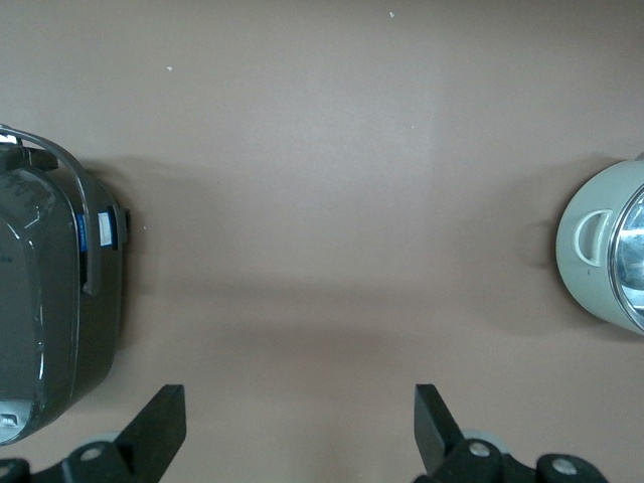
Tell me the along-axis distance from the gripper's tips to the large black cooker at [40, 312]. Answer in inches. 10.6 inches
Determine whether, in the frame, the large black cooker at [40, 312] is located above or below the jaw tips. above
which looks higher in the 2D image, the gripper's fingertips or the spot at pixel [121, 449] the gripper's fingertips
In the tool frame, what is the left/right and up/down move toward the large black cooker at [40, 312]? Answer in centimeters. 31.1 centimeters to the left, 3.7 centimeters down
